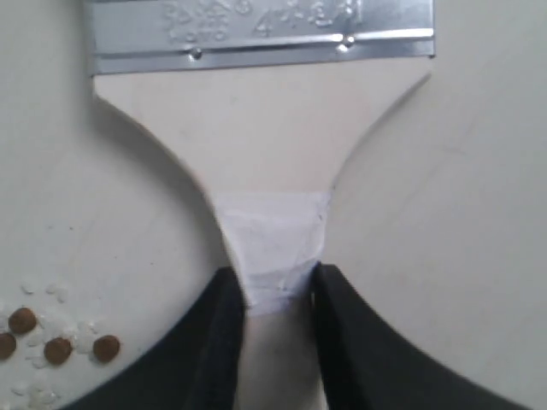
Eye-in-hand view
Quick one: depth of the paint brush located at (255, 145)? Answer in millimetres.
About 118 millimeters

At which pixel can you see a silver ferrule, and how far away, in millimetres?
(261, 43), 115 millimeters

How much distance separates the camera from pixel (304, 222)? Answer in millimetres.
About 117 millimeters

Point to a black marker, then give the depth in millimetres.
Not visible

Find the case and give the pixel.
Can't see any case

So is pixel (303, 113) further from the camera than 200 millimeters, would you say?
Nope

